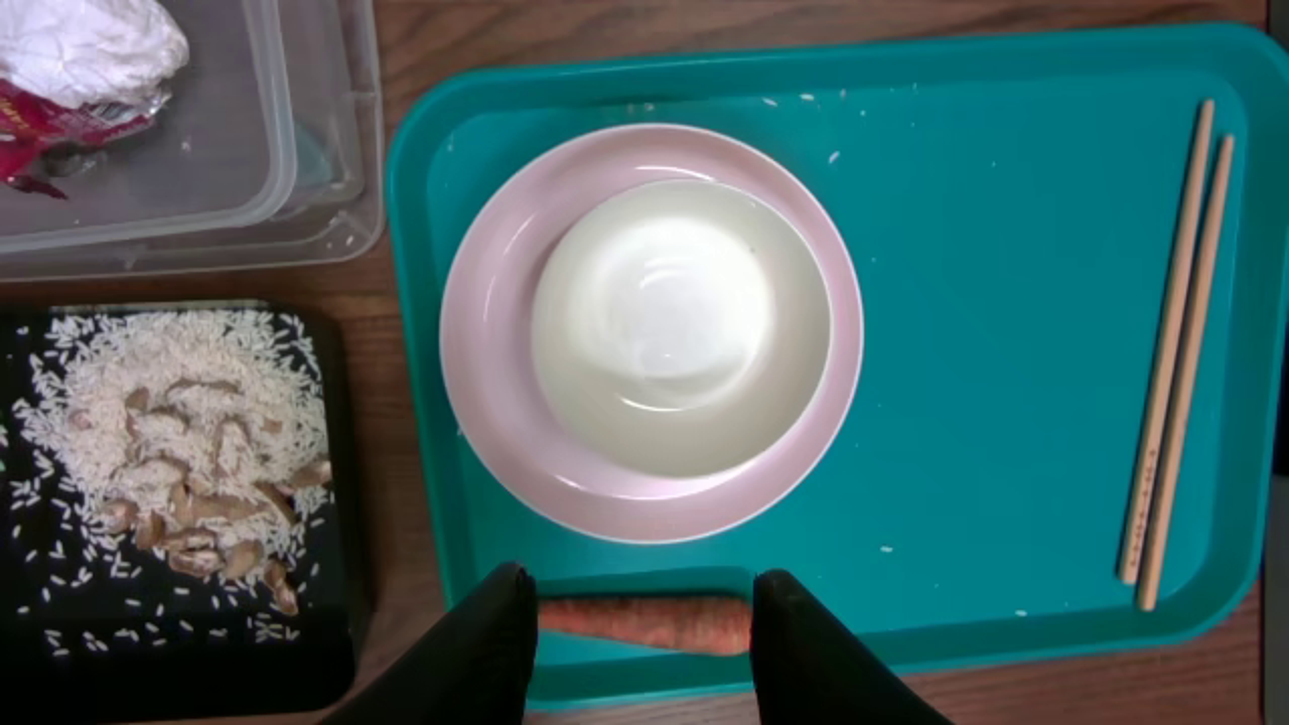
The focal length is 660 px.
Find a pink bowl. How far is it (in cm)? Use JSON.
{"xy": [619, 504], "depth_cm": 31.1}
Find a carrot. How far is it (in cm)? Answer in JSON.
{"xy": [699, 625], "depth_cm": 31.3}
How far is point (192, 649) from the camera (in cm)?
32.2
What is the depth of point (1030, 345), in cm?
32.0
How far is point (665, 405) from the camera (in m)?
0.304
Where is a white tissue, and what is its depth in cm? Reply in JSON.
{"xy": [91, 51], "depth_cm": 24.4}
